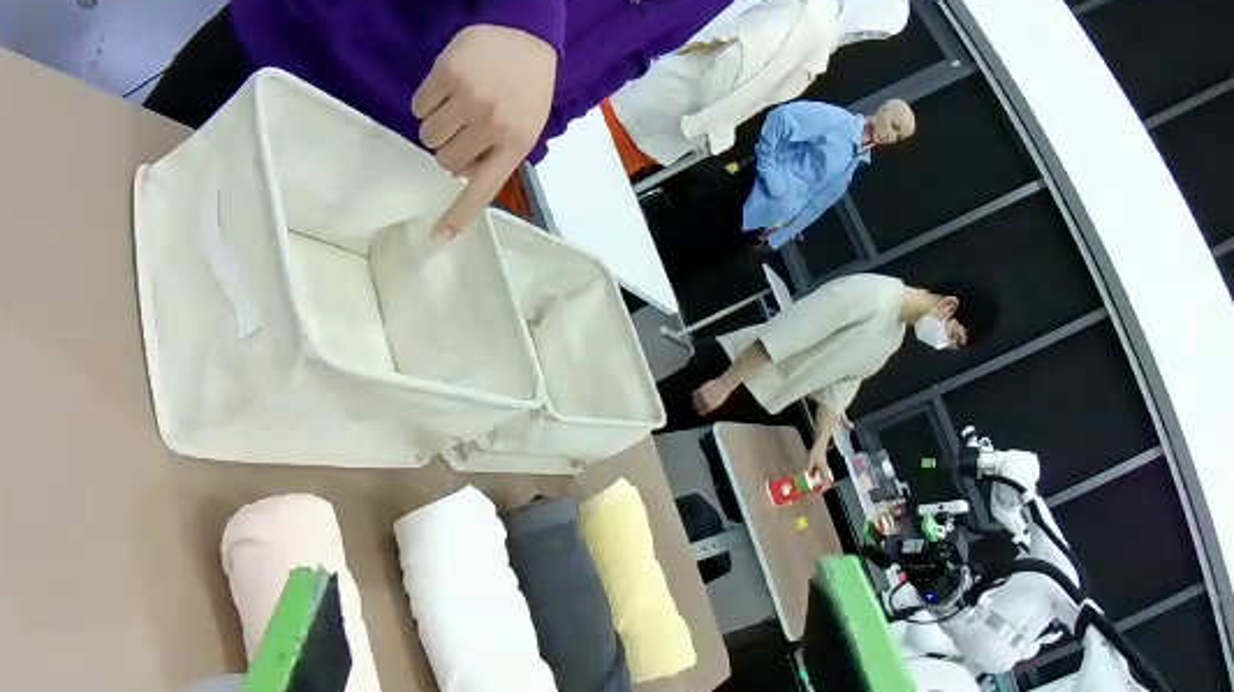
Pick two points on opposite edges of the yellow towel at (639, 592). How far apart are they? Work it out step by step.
True span ~ 20.8 cm
Edges: (605, 492), (667, 674)
Span in pixels = sqrt((667 - 605)**2 + (674 - 492)**2) = 192 px
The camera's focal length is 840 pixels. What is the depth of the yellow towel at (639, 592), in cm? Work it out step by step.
Depth = focal length * true span / span in pixels = 840 * 20.8 / 192 = 91.0 cm
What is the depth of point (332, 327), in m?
0.672
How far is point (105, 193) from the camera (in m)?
0.506
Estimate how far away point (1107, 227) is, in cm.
355.4
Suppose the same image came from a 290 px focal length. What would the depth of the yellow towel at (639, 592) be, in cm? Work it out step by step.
Depth = focal length * true span / span in pixels = 290 * 20.8 / 192 = 31.4 cm
